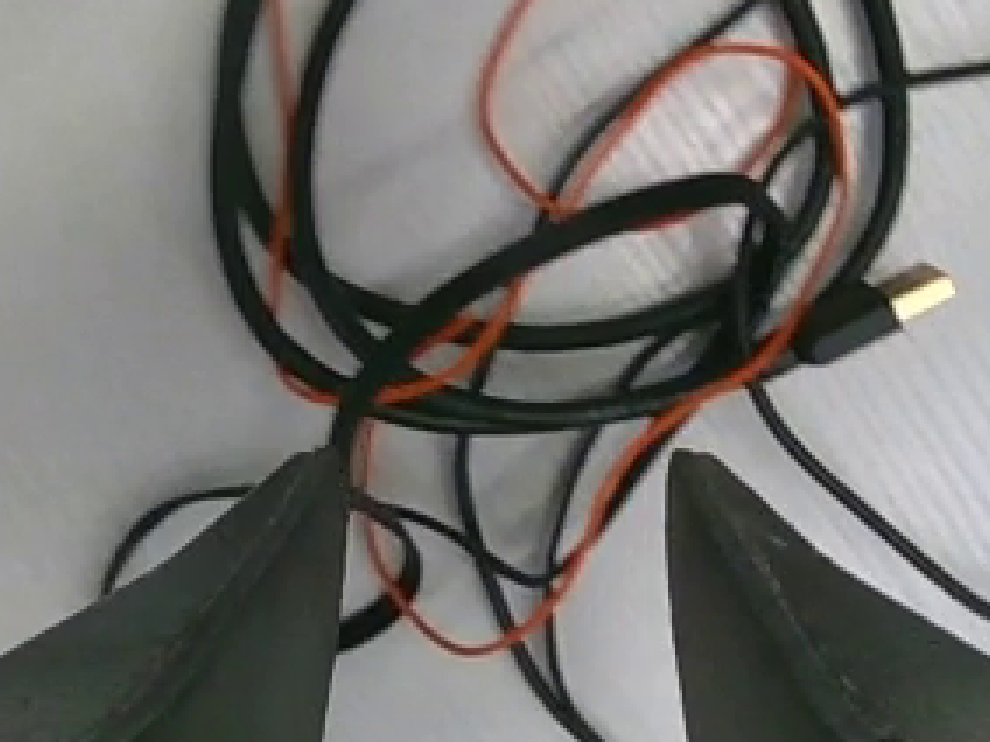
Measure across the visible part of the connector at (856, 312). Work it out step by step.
True size ≈ 3.1 cm
Edges: (797, 342), (941, 270)
Size in pixels = sqrt((941 - 797)^2 + (342 - 270)^2) = 161 px
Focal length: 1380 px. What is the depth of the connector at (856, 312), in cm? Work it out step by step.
Depth = focal length * true size / size in pixels = 1380 * 3.1 / 161 = 26.6 cm
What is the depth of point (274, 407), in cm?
27.8
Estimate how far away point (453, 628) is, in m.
0.282
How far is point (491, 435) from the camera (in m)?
0.269
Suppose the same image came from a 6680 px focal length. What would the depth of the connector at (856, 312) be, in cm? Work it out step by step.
Depth = focal length * true size / size in pixels = 6680 * 3.1 / 161 = 128.6 cm
